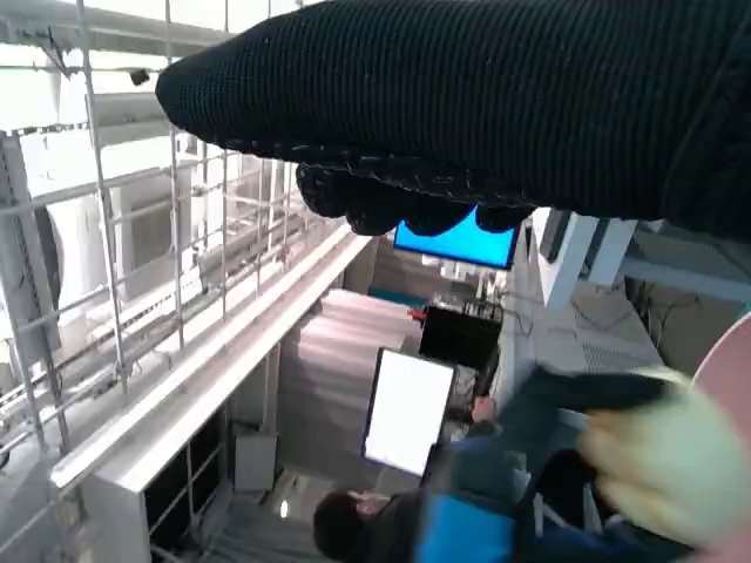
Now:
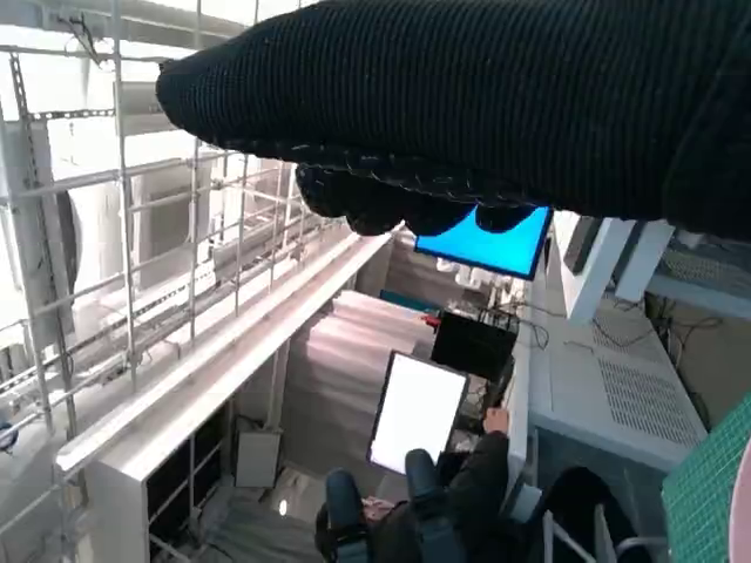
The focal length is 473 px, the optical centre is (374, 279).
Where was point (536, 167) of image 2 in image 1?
on the gripper
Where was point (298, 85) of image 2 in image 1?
on the gripper
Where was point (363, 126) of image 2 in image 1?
on the gripper
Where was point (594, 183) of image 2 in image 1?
on the gripper
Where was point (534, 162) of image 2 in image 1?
on the gripper
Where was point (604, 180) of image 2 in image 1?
on the gripper
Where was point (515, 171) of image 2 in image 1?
on the gripper
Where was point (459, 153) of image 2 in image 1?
on the gripper
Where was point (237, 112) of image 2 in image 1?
on the gripper
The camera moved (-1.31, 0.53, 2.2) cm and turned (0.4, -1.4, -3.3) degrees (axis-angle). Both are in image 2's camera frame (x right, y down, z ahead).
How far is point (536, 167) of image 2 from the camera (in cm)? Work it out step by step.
Same point in image 1: it moves with the camera, so can't triangulate
Estimated depth ~ 6.2 cm
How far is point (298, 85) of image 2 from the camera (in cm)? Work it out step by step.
Same point in image 1: it moves with the camera, so can't triangulate
Estimated depth ~ 6.9 cm
